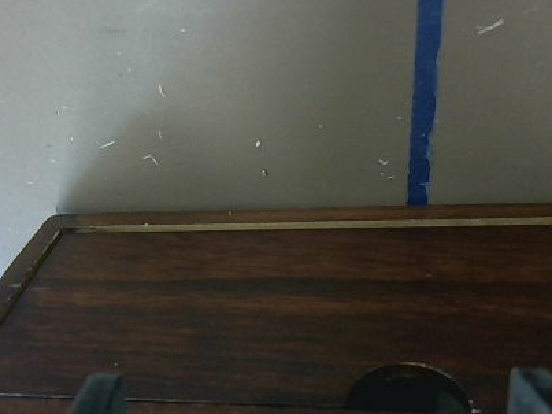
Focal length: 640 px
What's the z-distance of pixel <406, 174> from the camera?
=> around 28.7 cm
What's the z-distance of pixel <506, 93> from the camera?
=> around 26.1 cm
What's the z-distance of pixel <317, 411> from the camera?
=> around 20.3 cm
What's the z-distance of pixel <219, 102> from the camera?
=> around 28.1 cm
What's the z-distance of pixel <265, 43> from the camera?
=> around 26.4 cm
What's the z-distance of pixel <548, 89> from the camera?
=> around 25.8 cm
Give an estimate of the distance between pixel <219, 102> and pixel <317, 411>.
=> around 14.1 cm
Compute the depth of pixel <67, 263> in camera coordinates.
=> around 29.0 cm
